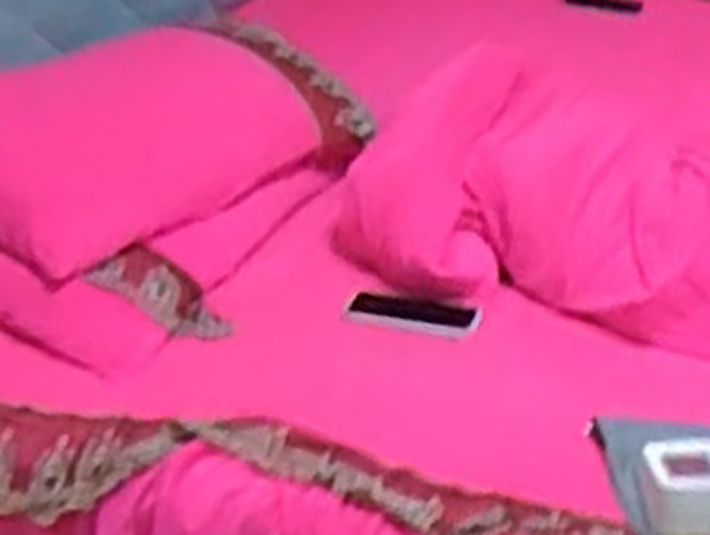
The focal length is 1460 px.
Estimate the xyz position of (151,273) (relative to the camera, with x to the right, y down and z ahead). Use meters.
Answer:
(-0.260, 0.008, 1.894)

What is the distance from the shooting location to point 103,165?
1.989 m

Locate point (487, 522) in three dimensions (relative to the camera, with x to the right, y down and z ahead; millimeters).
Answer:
(138, 267, 1515)

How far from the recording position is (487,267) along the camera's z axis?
1.956 metres

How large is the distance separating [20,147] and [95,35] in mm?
366

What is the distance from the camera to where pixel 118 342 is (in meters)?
1.836

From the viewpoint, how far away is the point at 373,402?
1.762 meters

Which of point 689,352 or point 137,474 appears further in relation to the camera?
point 689,352

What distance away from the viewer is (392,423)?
1709 mm

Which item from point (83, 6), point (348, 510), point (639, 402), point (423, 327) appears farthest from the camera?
point (83, 6)

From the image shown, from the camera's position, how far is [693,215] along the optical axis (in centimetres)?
188.0

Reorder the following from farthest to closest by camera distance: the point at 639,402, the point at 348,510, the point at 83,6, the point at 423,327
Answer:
1. the point at 83,6
2. the point at 423,327
3. the point at 639,402
4. the point at 348,510

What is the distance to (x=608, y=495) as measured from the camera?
1.537 m

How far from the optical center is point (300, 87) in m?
2.222

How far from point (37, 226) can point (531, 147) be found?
66.2cm

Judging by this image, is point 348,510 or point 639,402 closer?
point 348,510

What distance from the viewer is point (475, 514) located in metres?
1.520

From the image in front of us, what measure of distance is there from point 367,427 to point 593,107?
681 mm

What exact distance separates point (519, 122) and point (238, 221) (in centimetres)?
41.2

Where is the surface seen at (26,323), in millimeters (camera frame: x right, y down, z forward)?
(-404, 70, 1828)

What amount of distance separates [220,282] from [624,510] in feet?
2.184

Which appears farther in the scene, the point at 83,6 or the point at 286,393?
the point at 83,6

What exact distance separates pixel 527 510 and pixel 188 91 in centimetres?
89.1
